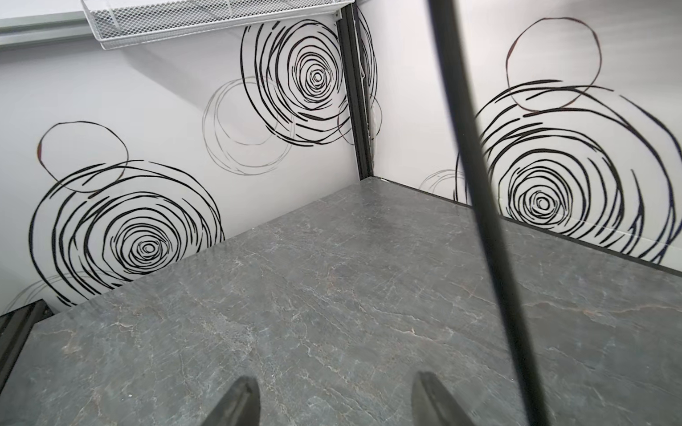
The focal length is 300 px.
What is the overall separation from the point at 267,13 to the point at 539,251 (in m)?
0.58

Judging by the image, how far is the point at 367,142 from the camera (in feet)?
2.61

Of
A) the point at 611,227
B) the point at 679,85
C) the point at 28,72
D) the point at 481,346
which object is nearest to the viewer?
the point at 481,346

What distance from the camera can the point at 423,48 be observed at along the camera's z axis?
1.918 feet

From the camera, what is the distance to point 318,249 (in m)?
0.52

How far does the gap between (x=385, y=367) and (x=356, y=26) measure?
68.3 cm

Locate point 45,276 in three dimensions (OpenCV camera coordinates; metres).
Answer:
(-0.533, 0.107, 0.523)

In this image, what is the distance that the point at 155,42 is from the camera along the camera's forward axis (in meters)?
0.53

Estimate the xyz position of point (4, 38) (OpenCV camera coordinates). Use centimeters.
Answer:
(-47.7, -23.2, 41.2)

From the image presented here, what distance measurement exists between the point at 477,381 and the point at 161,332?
1.290 ft

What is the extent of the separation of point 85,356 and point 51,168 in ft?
1.02

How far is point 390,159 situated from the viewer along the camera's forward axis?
2.533 ft

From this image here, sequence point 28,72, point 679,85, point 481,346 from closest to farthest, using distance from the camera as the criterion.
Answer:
point 481,346
point 679,85
point 28,72

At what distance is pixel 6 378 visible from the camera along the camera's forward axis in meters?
0.38

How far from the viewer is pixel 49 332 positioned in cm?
44.7

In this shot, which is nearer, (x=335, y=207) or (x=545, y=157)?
(x=545, y=157)

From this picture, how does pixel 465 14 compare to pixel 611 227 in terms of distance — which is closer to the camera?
pixel 611 227

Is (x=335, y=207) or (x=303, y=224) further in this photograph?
(x=335, y=207)

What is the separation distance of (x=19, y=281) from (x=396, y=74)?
2.648 ft

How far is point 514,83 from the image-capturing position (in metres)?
0.47

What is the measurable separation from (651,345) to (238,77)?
70.7 cm

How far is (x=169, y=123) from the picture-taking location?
56.8 centimetres

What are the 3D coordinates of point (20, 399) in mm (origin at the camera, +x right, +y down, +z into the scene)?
(-384, 209, 344)
